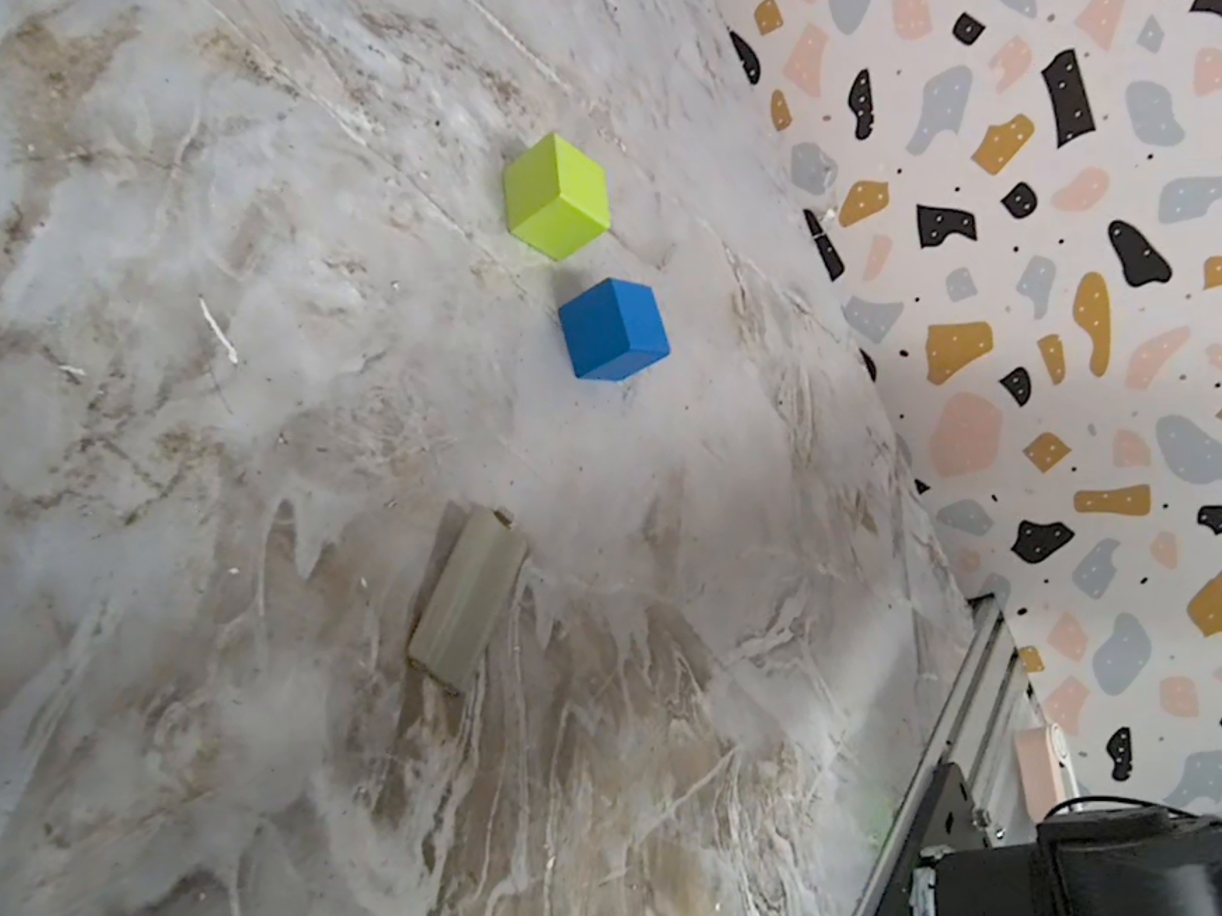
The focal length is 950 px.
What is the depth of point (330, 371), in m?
0.291
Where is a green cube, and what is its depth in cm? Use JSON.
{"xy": [557, 187], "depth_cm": 36.9}
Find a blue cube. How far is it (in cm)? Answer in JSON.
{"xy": [613, 327], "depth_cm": 37.8}
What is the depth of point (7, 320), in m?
0.221
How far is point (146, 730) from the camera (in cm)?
21.9
